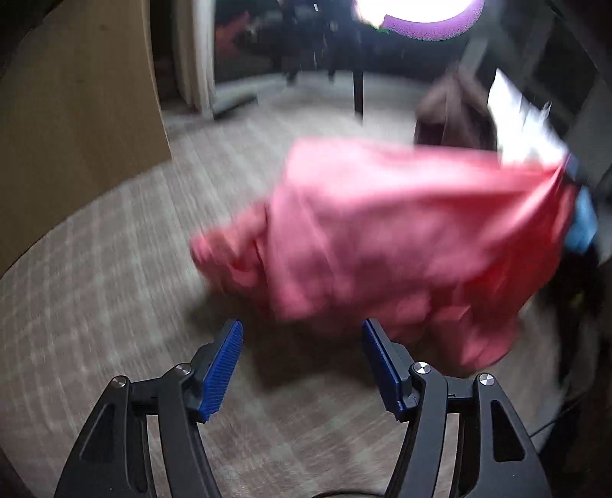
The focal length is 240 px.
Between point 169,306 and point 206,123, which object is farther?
point 206,123

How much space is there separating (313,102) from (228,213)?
0.814 ft

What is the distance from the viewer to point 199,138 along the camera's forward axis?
0.23 meters

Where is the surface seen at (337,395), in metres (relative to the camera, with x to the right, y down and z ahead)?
(0.022, 0.089, 0.131)

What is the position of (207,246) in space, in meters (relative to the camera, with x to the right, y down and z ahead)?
(-0.056, -0.006, 0.129)

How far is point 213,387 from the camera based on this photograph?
7.1 cm

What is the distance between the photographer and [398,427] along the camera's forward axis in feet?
0.40

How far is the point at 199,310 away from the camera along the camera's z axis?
14.7 centimetres

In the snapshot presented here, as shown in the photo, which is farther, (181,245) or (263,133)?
(263,133)

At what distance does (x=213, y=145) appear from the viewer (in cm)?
22.9

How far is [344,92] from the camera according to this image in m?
0.35

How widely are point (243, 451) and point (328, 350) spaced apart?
0.295 feet

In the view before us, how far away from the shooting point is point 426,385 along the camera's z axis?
60mm

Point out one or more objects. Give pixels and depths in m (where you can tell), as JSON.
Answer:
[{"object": "checked carpet", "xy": [115, 291], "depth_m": 0.141}, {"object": "pale wooden panel", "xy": [76, 107]}, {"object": "brown cloth", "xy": [451, 111], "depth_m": 0.190}, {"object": "white cloth", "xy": [524, 126]}, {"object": "pink garment", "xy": [383, 229]}]

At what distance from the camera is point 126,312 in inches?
5.34

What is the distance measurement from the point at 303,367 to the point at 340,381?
2.6 cm

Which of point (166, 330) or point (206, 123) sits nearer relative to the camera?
point (166, 330)

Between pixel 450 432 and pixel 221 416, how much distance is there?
0.554ft
